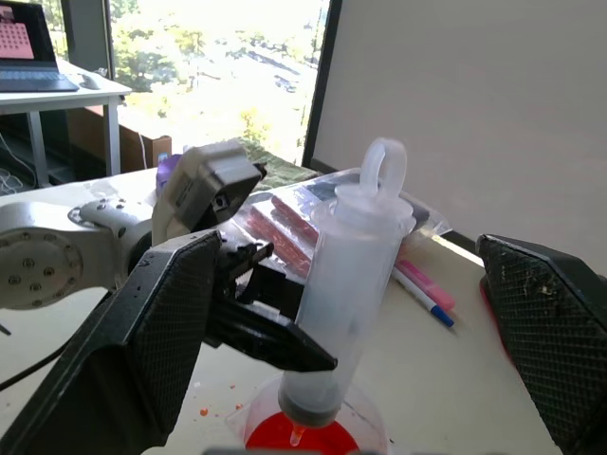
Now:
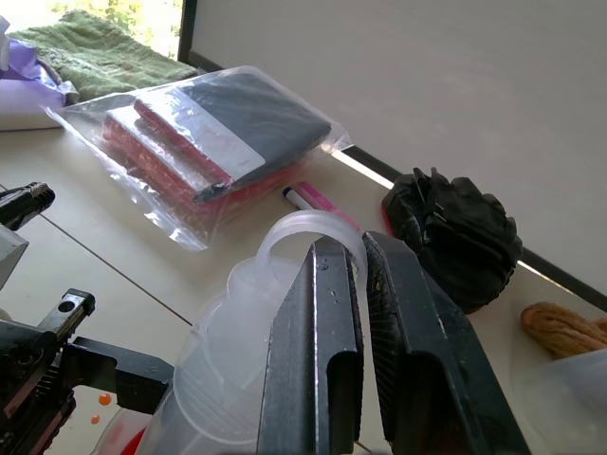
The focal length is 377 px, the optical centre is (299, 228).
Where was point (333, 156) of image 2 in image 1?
[432, 240]
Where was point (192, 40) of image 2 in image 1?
[313, 150]
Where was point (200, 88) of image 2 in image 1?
[320, 186]
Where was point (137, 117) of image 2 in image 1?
[273, 208]
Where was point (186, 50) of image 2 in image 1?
[308, 158]
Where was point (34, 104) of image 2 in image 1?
hidden
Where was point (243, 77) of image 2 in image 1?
[353, 176]
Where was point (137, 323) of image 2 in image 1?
hidden
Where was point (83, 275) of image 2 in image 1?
hidden
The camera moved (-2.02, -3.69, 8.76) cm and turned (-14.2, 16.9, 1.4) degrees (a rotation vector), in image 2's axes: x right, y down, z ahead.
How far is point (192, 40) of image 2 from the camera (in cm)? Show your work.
In image 1: (313, 150)
Lens distortion: small
With the camera's turn undone = (313, 150) rotated by (14.2, -16.9, -1.4) degrees = (192, 40)
Shift in x = 192 - 192 = 0 px, too small to triangulate
Depth ~ 87.2 cm
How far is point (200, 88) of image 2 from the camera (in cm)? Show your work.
In image 1: (320, 186)
Lens distortion: small
With the camera's turn undone = (320, 186) rotated by (14.2, -16.9, -1.4) degrees = (202, 84)
Shift in y = 84 - 88 = -4 px, too small to triangulate
Depth ~ 46.7 cm
